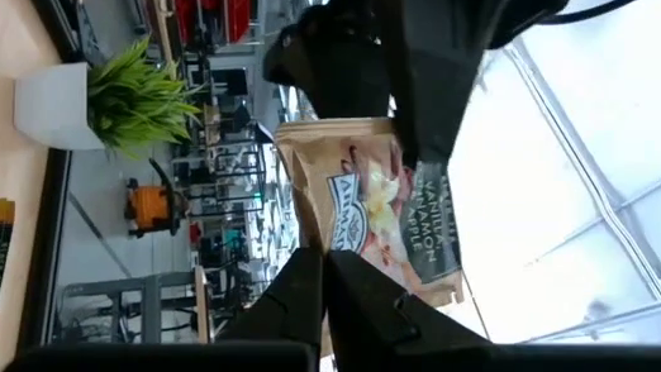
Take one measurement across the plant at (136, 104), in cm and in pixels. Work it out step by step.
Physical span ≈ 9.6 cm
Edges: (92, 130), (179, 80)
Apparent span = √((179 - 92)² + (130 - 80)²) = 100 px
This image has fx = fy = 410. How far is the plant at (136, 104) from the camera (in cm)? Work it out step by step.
Distance = focal length · physical span / apparent span = 410 · 9.6 / 100 = 39.4 cm
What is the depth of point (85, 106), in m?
0.373
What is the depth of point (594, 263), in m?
2.609
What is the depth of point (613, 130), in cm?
241.6
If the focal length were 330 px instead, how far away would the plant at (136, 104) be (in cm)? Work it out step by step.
Distance = focal length · physical span / apparent span = 330 · 9.6 / 100 = 31.7 cm
